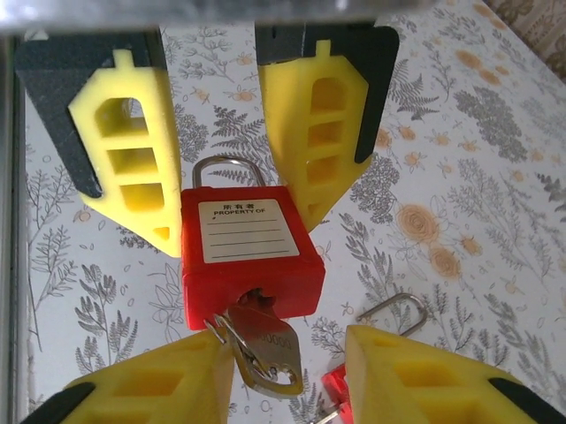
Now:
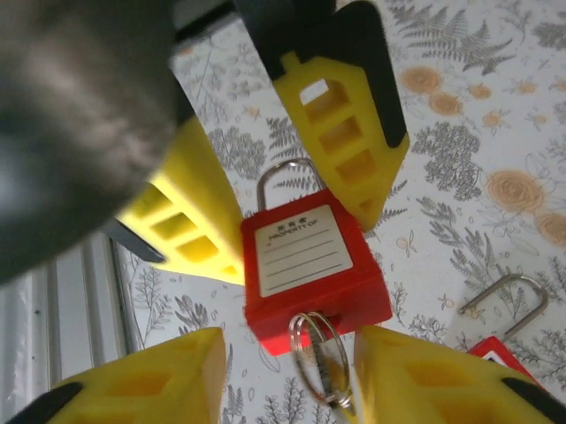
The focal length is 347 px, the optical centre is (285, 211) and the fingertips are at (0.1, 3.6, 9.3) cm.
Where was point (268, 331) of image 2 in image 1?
[205, 295]
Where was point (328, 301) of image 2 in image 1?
[271, 281]
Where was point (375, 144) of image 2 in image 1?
[346, 153]
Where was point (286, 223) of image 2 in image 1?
[232, 204]
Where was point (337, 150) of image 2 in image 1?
[316, 146]
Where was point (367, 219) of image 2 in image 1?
[310, 221]
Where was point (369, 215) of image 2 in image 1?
[312, 218]
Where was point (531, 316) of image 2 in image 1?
[411, 330]
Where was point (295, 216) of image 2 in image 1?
[243, 201]
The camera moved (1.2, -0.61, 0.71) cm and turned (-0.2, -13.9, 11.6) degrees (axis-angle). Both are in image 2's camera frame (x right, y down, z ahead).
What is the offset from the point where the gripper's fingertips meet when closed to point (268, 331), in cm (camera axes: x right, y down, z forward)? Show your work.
Match in image 1: (205, 295)
Lens distortion: small
Corrected for the turn = (205, 295) rotated by (0.2, 13.9, -11.6) degrees = (308, 298)
Shift in x = 308 − 268 = 40 px
Pixels from centre = 308 − 285 = 23 px
Depth = (focal length × move right − pixels from centre × move ahead) ÷ shift = (347 × 1.2 − 23 × 0.71) ÷ 40 = (416.4 − 16.33) ÷ 40 = 400.07 ÷ 40 = 10.0 cm
Right of the camera = (x − centre x) × depth ÷ focal length = (268 − 285) × 10.0 ÷ 347 = -0.5 cm
Down from the camera = (y − centre y) × depth ÷ focal length = (331 − 211) × 10.0 ÷ 347 = 3.5 cm
From the fingertips = (right, down, depth) − fingertips = (-0.5, 3.5, 10.0) − (0.1, 3.6, 9.3) = (-0.6, -0.1, 0.7) cm
Would closing now pinch that exact spot? maybe
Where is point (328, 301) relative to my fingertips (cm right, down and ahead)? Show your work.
Match in image 1: (271, 281)
Lens distortion: small
Corrected for the turn = (271, 281) rotated by (0.2, 13.9, -11.6) degrees = (370, 274)
Shift in x = 370 − 328 = 42 px
Pixels from centre = 370 − 285 = 85 px
Depth = (focal length × move right − pixels from centre × move ahead) ÷ shift = (347 × 1.2 − 85 × 0.71) ÷ 42 = (416.4 − 60.35) ÷ 42 = 356.05 ÷ 42 = 8.5 cm
Right of the camera = (x − centre x) × depth ÷ focal length = (328 − 285) × 8.5 ÷ 347 = 1.1 cm
Down from the camera = (y − centre y) × depth ÷ focal length = (301 − 211) × 8.5 ÷ 347 = 2.2 cm
From the fingertips = (right, down, depth) − fingertips = (1.1, 2.2, 8.5) − (0.1, 3.6, 9.3) = (1.0, -1.4, -0.8) cm
Would closing now pinch that exact spot? maybe
